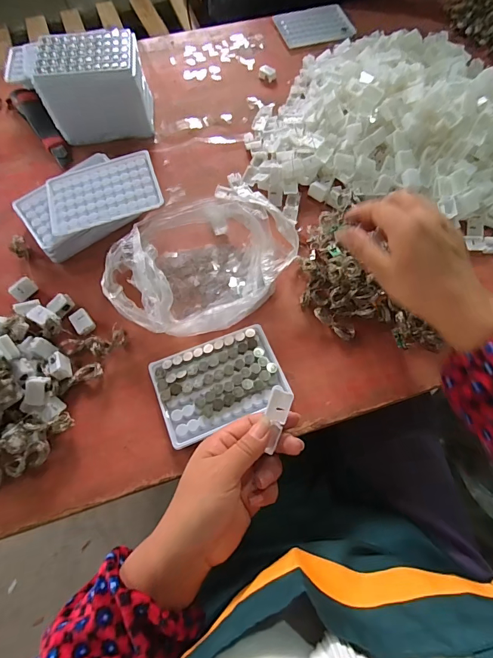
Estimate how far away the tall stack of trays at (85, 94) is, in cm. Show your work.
Edge pixels: (33, 87), (149, 87)
True span ≈ 16.4 cm
Span in pixels = 149 − 33 = 116 px
Focal length ≈ 380 px
Depth = focal length × true span / span in pixels = 380 × 16.4 / 116 = 53.7 cm
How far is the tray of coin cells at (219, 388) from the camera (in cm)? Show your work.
Edge pixels: (160, 409), (276, 359)
True span ≈ 13.2 cm
Span in pixels = √((276 − 160)² + (409 − 359)²) = 126 px
Depth = focal length × true span / span in pixels = 380 × 13.2 / 126 = 39.8 cm
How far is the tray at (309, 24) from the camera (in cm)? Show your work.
Edge pixels: (279, 32), (350, 20)
True span ≈ 12.8 cm
Span in pixels = √((350 − 279)² + (32 − 20)²) = 72 px
Depth = focal length × true span / span in pixels = 380 × 12.8 / 72 = 67.6 cm
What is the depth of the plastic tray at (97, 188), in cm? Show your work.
Edge pixels: (48, 208), (156, 178)
True span ≈ 13.4 cm
Span in pixels = √((156 − 48)² + (208 − 178)²) = 112 px
Depth = focal length × true span / span in pixels = 380 × 13.4 / 112 = 45.5 cm
